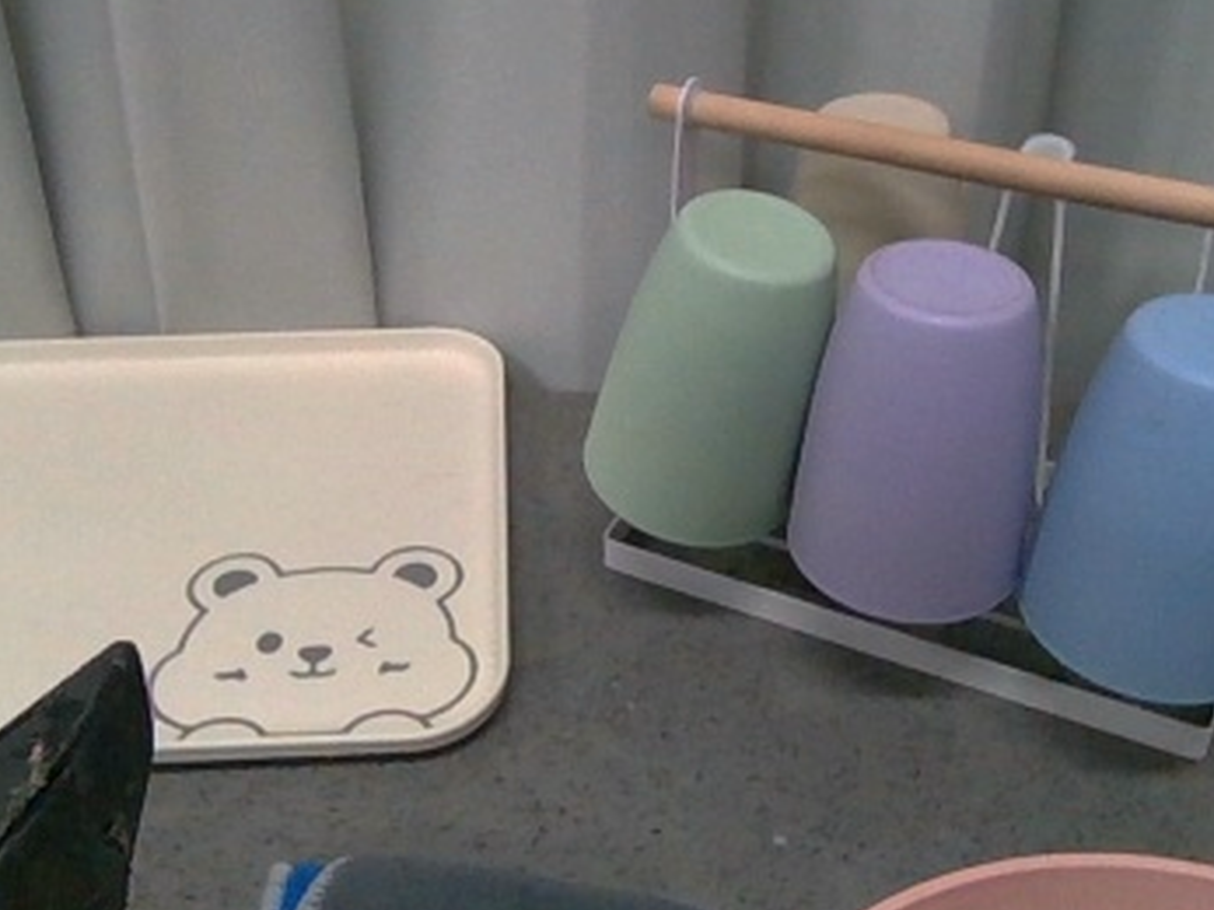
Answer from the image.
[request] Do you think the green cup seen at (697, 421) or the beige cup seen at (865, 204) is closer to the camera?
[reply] The green cup.
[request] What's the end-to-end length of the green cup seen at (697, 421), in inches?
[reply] About 4.7 in.
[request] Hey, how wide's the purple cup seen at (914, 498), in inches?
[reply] About 2.7 in.
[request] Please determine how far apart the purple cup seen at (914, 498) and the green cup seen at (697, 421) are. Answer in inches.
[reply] About 2.9 in.
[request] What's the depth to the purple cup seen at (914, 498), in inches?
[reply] About 16.7 in.
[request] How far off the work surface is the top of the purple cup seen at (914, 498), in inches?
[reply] About 6.4 in.
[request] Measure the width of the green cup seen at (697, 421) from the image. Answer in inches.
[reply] About 2.6 in.
